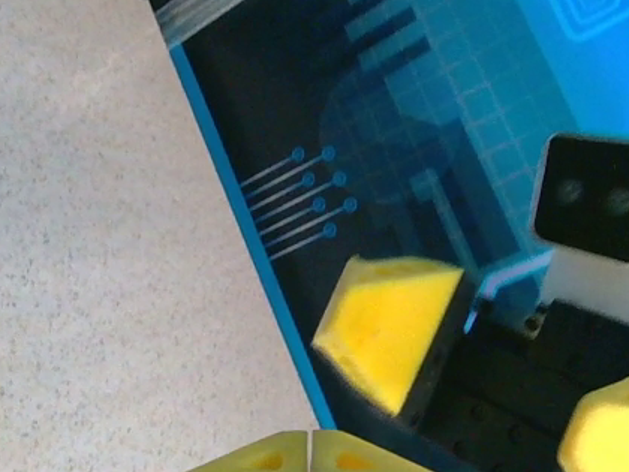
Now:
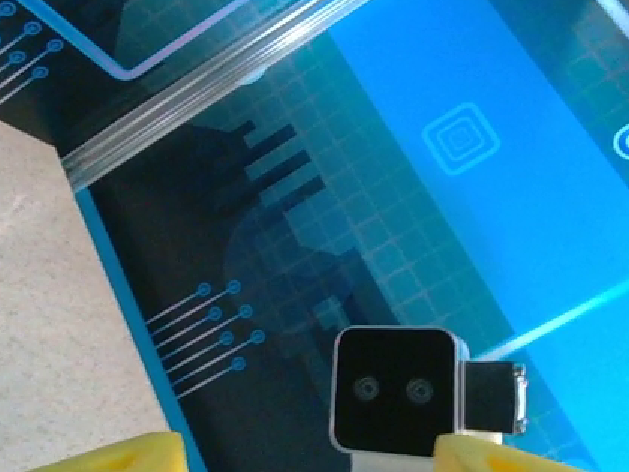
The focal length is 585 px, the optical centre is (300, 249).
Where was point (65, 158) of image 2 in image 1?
[158, 11]
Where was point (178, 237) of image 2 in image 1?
[273, 99]
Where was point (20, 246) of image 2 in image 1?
[122, 108]
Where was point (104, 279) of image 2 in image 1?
[200, 141]
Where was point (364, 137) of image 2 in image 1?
out of view
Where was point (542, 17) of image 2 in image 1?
out of view
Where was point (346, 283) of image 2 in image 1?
[445, 156]
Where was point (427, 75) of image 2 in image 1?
out of view
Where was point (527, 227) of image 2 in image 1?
out of view
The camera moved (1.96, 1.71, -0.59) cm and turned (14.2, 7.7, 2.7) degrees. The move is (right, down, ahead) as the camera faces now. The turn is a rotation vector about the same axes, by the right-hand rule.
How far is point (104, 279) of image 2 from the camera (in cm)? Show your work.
Match in image 1: (200, 141)
Lens distortion: small
With the camera's turn undone = (200, 141) rotated by (-14.2, -7.7, -2.7) degrees = (117, 293)
Parallax in y = 293 − 279 = 14 px
Pixels from centre = 293 − 249 = 44 px
Depth = (focal length × move down − pixels from centre × move ahead) ÷ parallax = (585 × 1.71 − 44 × (-0.59)) ÷ 14 = (1000.35 − (-25.96)) ÷ 14 = 1026.31 ÷ 14 = 73.3 cm
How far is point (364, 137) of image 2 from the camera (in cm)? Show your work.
Match in image 1: out of view, so can't triangulate
Depth by eye ≈ 76.3 cm
